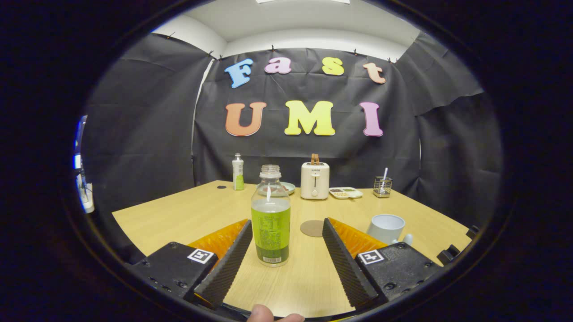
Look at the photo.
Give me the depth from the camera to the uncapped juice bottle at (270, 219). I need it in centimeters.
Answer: 17.3 cm.
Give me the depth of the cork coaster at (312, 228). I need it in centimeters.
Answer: 33.8 cm.
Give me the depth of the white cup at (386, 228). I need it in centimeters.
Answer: 17.4 cm.
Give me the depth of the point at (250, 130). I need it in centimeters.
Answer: 89.7 cm.
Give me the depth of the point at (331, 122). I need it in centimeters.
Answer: 85.9 cm.
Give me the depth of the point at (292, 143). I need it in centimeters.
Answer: 88.4 cm.
